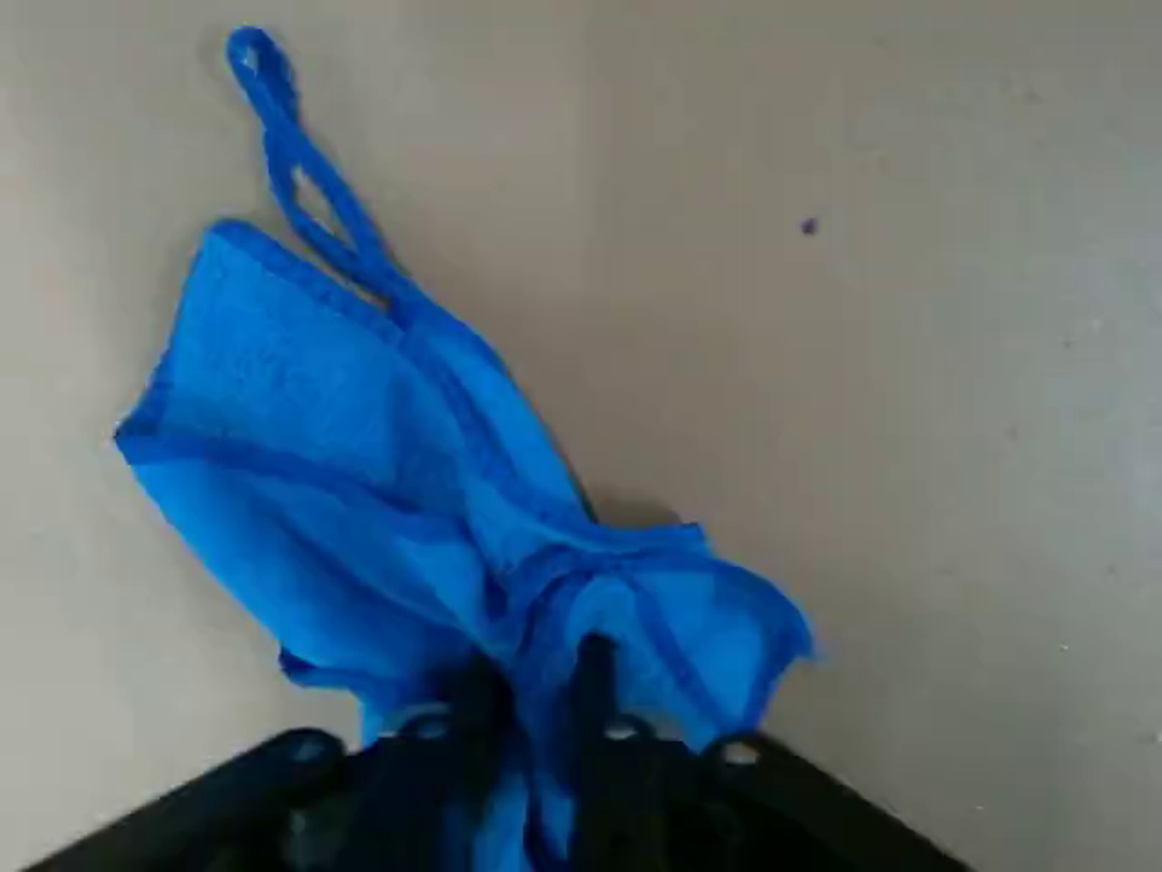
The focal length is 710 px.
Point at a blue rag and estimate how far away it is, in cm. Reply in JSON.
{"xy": [336, 444], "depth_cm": 13.4}
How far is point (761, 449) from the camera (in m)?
0.151
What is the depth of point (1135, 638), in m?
0.170
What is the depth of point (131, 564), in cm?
15.1
